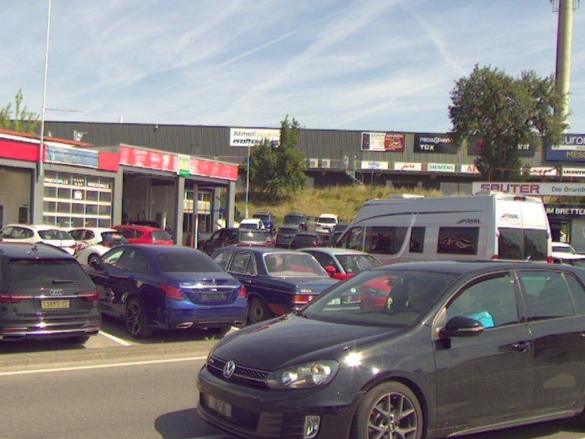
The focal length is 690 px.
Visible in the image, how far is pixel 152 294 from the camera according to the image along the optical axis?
34.5 feet

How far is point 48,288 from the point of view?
9141mm

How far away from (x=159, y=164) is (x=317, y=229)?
63.1 ft

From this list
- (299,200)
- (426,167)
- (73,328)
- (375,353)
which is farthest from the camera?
(426,167)

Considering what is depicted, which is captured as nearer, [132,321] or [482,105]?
[132,321]

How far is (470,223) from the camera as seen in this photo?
610 inches

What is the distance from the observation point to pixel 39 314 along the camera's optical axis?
8.92 metres

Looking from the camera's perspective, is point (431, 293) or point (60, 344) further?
point (60, 344)

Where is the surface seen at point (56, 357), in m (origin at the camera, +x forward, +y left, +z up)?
(8.72, 3.09, -1.73)

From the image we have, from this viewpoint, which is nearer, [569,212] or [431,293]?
[431,293]

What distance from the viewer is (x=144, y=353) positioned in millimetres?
9184

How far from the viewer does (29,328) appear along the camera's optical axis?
887 cm

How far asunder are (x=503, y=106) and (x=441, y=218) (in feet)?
164

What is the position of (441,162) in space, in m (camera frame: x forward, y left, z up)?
(83.19, -16.69, 6.24)

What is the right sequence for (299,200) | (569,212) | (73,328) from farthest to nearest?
(299,200), (569,212), (73,328)

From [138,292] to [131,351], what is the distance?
168 centimetres

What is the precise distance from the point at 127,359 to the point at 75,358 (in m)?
0.67

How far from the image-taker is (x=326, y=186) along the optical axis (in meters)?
76.6

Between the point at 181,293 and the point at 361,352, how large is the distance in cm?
576

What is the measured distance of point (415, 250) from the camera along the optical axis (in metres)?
16.5

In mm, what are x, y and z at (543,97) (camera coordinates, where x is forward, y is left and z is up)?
(65393, -21759, 10286)

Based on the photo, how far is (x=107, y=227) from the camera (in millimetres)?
24685

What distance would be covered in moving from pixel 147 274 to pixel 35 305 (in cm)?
212
